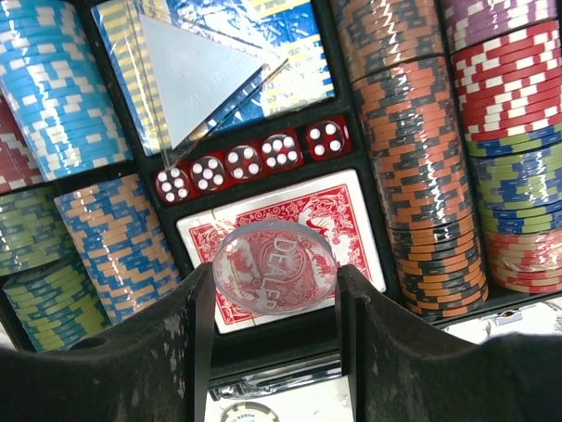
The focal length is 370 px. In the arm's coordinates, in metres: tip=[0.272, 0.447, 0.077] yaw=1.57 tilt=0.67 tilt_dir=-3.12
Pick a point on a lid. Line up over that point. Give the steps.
Lid: pixel (274, 268)
Going straight down, the gripper lands at: (285, 272)
Gap right in the image ≈ -0.004 m
Gap up in the image ≈ 0.003 m
Image right, in the arm's axes = (cos(yaw), sin(yaw)) = (cos(1.57), sin(1.57)) = (0.001, 1.000)
Image up, in the arm's axes = (-sin(yaw), cos(yaw)) = (-1.000, 0.001)
Move = gap right × image right + gap up × image up = -0.004 × (0.001, 1.000) + 0.003 × (-1.000, 0.001) = (-0.003, -0.004) m
Goal = tip + move = (0.272, 0.447) + (-0.003, -0.004) = (0.269, 0.443) m
Length of the move = √((-0.003)² + (-0.004)²) = 0.005 m
Lined up before the move (within 0.02 m)? 0.005 < 0.02, so yes
